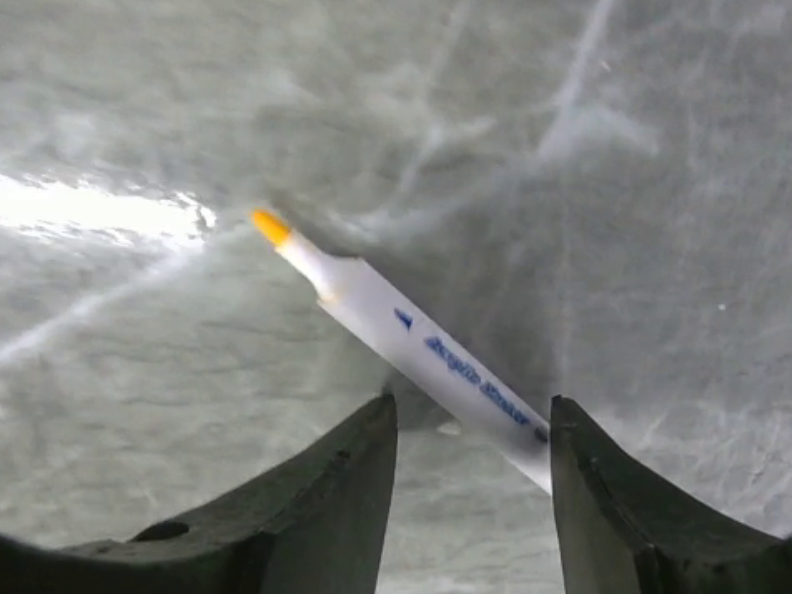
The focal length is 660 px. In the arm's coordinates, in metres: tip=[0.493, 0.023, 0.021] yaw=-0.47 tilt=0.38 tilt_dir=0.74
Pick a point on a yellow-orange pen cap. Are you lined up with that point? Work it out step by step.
Yellow-orange pen cap: at (275, 232)
Spot straight below the gripper: (470, 410)
Gap right in the picture ~ -0.036 m
Gap up in the picture ~ 0.046 m
Picture right, in the arm's axes = (cos(yaw), sin(yaw)) = (cos(-0.47), sin(-0.47)) = (0.892, -0.453)
Picture up, in the arm's axes = (-sin(yaw), cos(yaw)) = (0.453, 0.892)
Move = gap right * picture right + gap up * picture up = -0.036 * (0.892, -0.453) + 0.046 * (0.453, 0.892) = (-0.011, 0.057) m
New position = tip + move = (0.493, 0.023) + (-0.011, 0.057) = (0.482, 0.080) m
Length of the move = sqrt((-0.011)**2 + 0.057**2) = 0.058 m
Lined up (within 0.02 m)? 0.058 >= 0.02, so no
